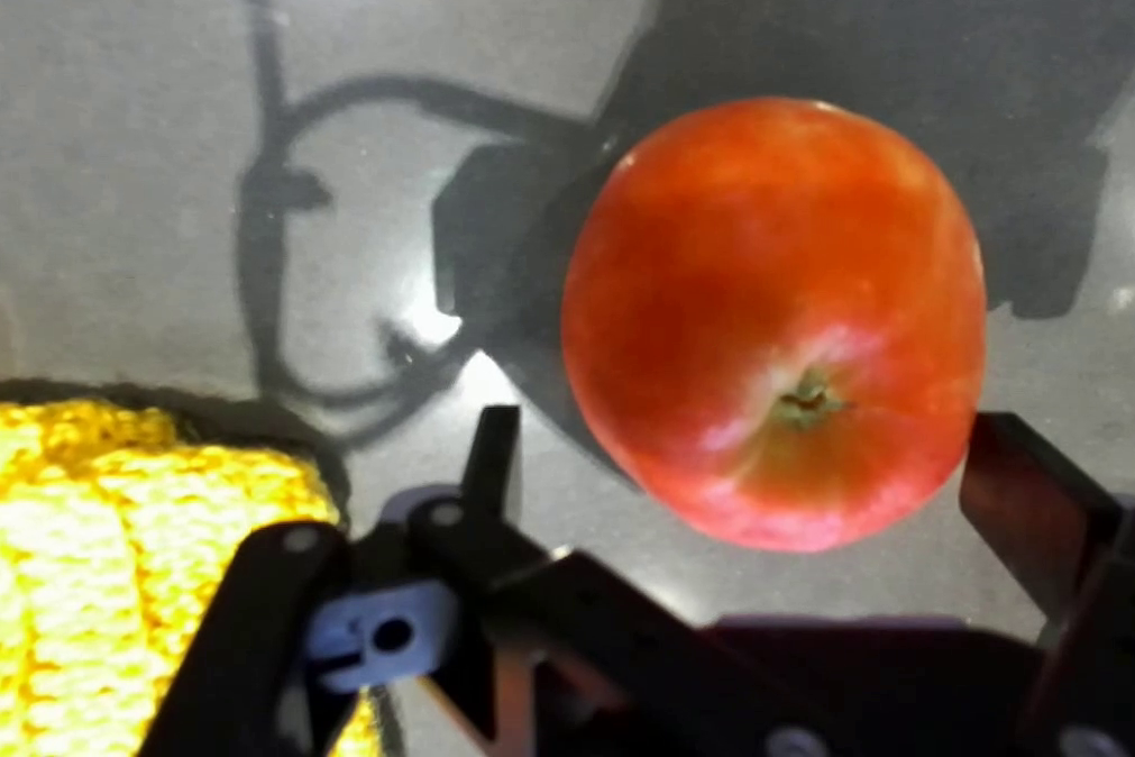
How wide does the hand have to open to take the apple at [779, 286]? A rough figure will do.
7 cm.

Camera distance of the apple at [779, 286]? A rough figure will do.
13 cm.

